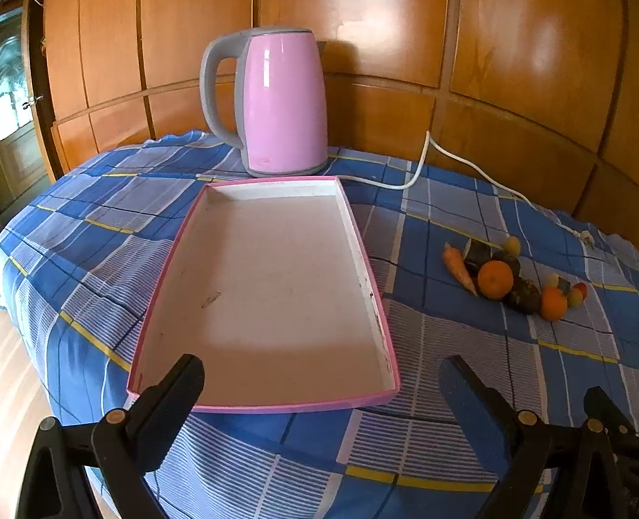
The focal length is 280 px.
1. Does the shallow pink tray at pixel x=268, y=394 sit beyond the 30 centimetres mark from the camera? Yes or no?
no
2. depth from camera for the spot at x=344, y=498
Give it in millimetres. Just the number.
127
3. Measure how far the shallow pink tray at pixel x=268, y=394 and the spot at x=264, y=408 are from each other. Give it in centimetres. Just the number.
3.4
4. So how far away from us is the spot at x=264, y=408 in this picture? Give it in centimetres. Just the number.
14.9
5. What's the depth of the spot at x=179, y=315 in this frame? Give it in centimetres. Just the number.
23.0
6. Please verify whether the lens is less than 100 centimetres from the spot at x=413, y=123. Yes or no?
yes
